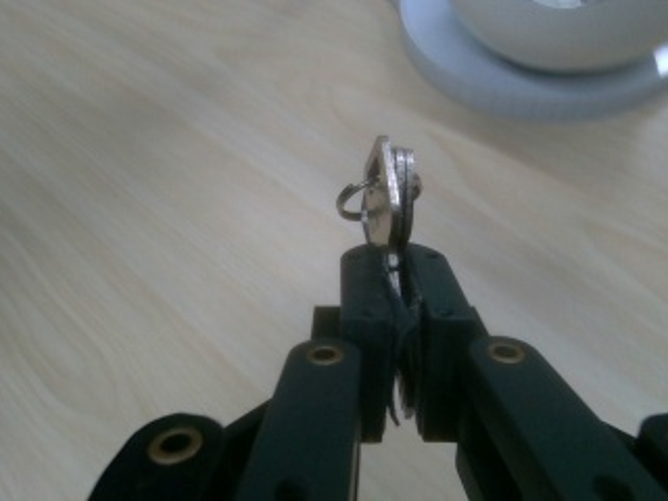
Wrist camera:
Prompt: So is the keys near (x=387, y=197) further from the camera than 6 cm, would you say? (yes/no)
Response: yes

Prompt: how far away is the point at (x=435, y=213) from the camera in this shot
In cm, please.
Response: Estimated at 21.6 cm.

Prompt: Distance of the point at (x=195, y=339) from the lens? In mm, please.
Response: Close to 206 mm.

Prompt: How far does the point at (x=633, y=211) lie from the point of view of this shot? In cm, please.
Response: Looks like 20.0 cm.

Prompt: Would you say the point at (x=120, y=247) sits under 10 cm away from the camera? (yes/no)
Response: no

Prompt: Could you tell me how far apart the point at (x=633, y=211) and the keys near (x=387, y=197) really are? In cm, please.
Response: I get 15.6 cm.

